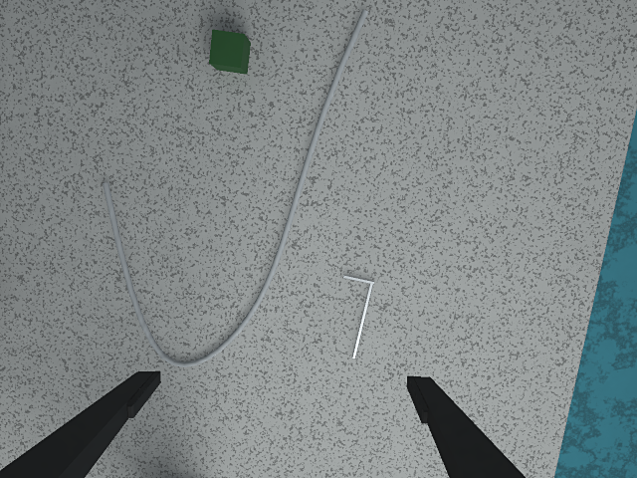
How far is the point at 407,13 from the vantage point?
0.39 m

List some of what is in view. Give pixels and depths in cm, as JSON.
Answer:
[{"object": "block", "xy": [229, 52], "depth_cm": 37.7}, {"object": "hex key", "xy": [364, 309], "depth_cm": 43.2}]

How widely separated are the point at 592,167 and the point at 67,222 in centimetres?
49.4

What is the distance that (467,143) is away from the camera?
16.04 inches

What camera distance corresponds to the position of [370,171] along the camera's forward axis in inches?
16.34

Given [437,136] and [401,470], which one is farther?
[401,470]

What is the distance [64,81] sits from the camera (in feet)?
1.36

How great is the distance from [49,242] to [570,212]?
496 millimetres

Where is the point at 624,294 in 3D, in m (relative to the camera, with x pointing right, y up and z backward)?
(0.728, -0.131, -1.070)

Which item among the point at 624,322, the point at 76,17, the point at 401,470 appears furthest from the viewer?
the point at 624,322

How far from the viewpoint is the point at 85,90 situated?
41.4 centimetres

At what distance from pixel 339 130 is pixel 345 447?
12.44 inches

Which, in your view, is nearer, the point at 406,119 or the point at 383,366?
the point at 406,119

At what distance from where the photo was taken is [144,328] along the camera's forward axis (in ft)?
1.46

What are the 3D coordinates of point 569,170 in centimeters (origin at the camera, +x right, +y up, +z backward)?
(22.7, 6.2, -40.7)

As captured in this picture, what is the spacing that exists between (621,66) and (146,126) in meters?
0.43

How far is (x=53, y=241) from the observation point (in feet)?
1.44

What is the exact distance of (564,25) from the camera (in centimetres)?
38.8
